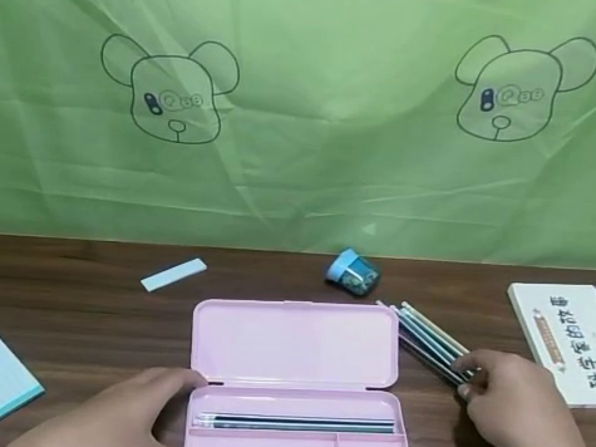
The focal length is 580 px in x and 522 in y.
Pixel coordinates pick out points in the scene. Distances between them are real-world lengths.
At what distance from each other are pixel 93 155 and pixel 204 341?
241 mm

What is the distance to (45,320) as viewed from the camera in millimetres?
589

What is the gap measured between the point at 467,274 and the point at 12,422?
0.530m

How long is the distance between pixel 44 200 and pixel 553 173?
55.3cm

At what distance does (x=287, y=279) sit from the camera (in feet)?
2.243

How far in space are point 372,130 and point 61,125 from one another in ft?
1.002

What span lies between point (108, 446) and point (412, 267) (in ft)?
1.437

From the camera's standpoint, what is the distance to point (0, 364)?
21.21 inches

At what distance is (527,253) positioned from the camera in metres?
0.720

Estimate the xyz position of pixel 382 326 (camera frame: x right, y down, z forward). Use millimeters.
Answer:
(82, 113, 574)

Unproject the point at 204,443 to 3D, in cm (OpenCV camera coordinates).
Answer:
(-8.4, 21.8, 49.4)

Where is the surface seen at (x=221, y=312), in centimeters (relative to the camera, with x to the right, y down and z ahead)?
(-7.6, 9.7, 55.9)

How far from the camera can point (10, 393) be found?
0.514m

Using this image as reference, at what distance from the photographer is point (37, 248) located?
2.244 feet

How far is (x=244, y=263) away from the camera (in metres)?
0.696

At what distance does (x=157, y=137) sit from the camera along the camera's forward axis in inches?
22.97

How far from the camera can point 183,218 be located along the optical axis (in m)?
0.662
